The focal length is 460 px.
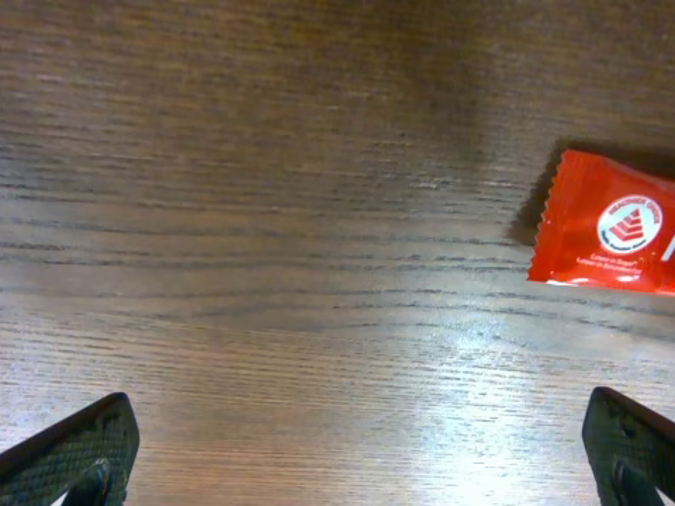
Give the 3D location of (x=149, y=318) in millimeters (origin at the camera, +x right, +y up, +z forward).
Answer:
(-52, -18, 129)

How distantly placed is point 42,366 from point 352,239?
0.10 m

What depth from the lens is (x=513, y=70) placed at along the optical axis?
99mm

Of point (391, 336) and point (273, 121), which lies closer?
point (273, 121)

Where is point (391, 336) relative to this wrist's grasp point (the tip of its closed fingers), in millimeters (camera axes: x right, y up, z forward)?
(11, 9, 40)

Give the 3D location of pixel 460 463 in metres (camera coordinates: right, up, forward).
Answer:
(0.046, -0.078, 0.165)

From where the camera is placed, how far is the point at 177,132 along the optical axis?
10.4 cm

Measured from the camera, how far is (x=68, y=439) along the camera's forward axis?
7.7 cm

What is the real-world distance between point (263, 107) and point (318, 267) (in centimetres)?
4.3

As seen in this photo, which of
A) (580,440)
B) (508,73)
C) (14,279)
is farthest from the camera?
(580,440)

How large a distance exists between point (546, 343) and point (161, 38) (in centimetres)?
13.1

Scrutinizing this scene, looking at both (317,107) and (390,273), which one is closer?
(317,107)

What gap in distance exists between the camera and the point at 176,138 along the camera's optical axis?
10.5cm

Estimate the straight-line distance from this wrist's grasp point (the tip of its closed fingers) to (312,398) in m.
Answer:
0.05

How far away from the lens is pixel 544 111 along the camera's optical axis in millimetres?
103

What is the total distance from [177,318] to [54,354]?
3.9cm

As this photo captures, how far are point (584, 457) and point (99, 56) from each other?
19.8 cm

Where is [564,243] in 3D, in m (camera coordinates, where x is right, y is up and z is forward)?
(0.057, 0.002, 0.112)

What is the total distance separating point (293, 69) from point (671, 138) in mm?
93

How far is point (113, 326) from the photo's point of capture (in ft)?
0.42

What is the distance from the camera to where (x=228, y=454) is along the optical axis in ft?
0.52

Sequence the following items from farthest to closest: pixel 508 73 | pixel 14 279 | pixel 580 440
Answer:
pixel 580 440 > pixel 14 279 > pixel 508 73

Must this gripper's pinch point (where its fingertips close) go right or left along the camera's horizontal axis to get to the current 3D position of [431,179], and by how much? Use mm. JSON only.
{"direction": "right", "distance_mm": 18}

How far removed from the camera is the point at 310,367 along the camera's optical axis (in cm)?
14.0

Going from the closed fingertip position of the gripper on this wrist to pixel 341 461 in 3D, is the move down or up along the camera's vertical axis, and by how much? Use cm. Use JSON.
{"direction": "down", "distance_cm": 4.0}

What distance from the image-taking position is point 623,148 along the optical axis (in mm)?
108

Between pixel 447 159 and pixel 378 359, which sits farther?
pixel 378 359
